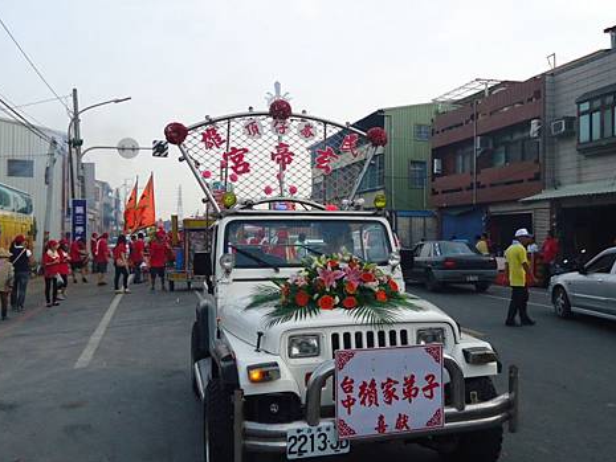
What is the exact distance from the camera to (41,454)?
4.75 metres

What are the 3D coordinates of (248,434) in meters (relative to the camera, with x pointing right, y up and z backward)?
(-0.32, -1.09, -3.22)

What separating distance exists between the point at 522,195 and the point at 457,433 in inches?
895

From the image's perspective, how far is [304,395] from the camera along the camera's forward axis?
11.5 ft

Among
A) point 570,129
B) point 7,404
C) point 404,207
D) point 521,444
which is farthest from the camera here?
point 404,207

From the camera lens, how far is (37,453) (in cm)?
478

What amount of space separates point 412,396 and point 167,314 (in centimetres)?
997

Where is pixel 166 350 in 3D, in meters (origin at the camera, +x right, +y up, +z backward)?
(-2.05, -1.73, -8.82)

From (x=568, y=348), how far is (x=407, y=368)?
5.95 m

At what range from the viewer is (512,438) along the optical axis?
4.72 meters

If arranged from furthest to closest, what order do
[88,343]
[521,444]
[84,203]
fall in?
[84,203], [88,343], [521,444]

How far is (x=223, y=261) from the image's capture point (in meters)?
4.91

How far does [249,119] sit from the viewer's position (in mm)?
6166

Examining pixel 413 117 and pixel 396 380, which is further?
pixel 413 117

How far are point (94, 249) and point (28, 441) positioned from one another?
17976mm

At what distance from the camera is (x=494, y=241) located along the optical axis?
27703mm

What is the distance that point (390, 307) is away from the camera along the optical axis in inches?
152

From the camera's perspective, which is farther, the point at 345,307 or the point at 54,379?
the point at 54,379

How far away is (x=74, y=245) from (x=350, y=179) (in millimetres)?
16802

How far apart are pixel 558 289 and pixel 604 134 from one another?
11.2 m

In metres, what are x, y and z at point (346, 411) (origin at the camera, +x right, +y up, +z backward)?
(0.21, -0.99, -3.29)

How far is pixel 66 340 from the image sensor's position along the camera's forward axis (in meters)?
9.83
